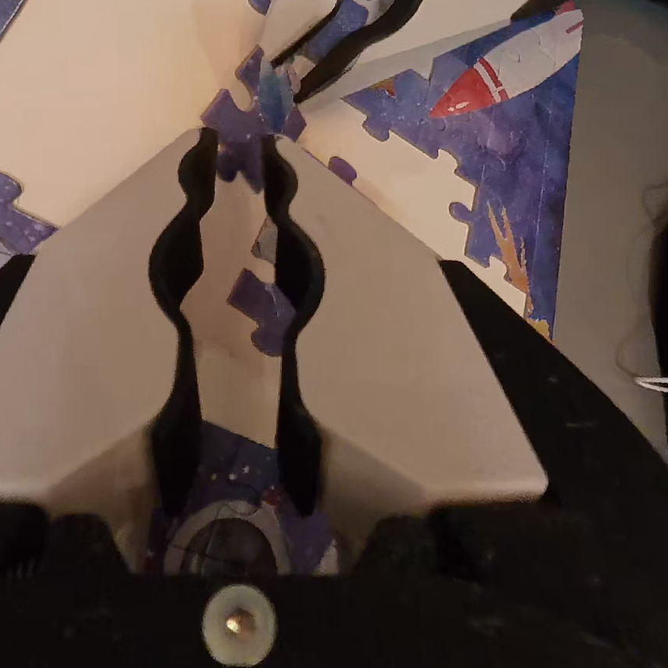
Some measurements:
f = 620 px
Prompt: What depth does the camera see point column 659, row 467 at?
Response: Approximately 0.08 metres.

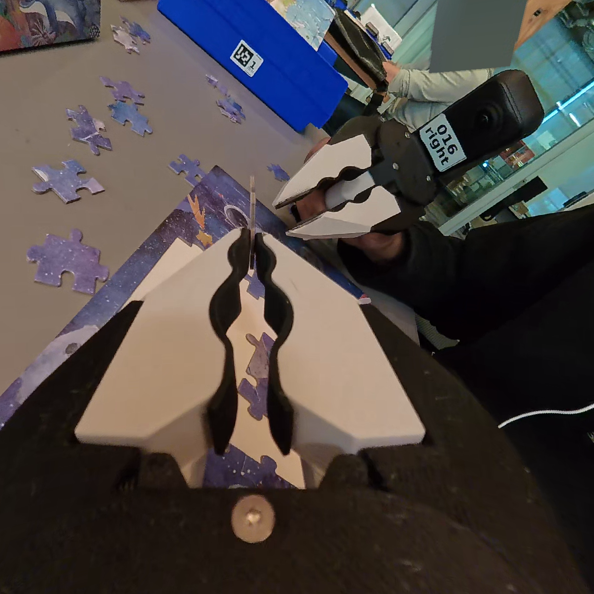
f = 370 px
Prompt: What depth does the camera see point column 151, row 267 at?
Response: Approximately 0.21 metres.

